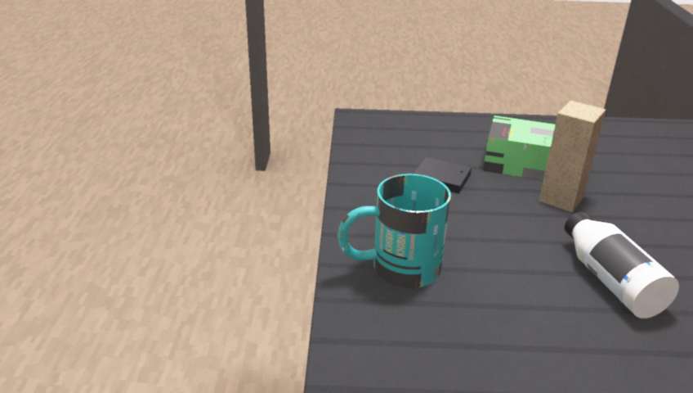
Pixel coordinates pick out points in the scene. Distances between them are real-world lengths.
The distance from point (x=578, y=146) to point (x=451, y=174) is 6.5 in.
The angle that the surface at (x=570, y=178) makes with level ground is 90 deg.
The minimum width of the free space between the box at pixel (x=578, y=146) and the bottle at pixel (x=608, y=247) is 2.3 in.
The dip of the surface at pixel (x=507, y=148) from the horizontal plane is 90 deg.
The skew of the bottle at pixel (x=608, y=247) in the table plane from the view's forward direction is 18 deg.
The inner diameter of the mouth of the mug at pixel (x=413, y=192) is 2.8 in.
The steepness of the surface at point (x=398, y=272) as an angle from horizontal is 90 deg.
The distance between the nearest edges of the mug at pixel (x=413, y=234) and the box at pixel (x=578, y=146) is 7.4 in.
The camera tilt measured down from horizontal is 32 deg.
